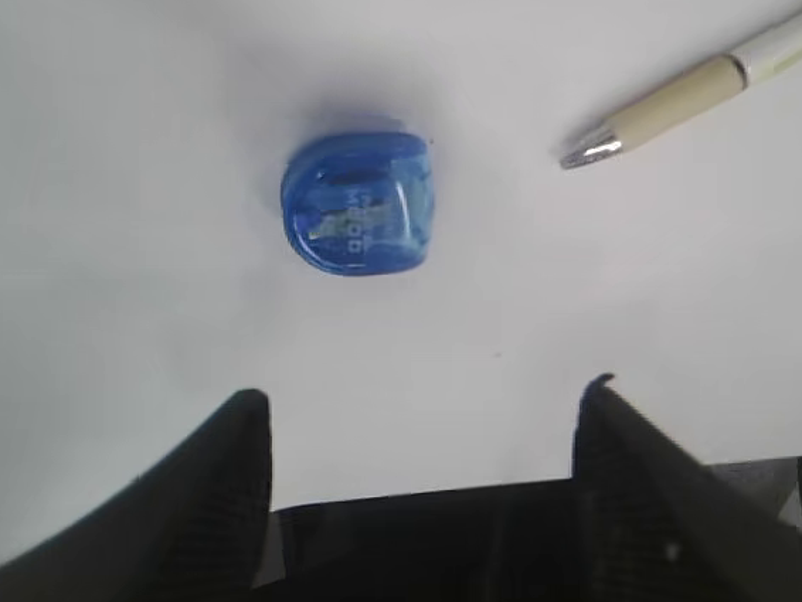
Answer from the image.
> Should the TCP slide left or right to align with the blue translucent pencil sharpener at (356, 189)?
That's left.
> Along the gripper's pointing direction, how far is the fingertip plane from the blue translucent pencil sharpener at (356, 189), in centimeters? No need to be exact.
6cm.
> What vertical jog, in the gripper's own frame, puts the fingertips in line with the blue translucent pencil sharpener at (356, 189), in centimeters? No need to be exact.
You'd move 3cm up.
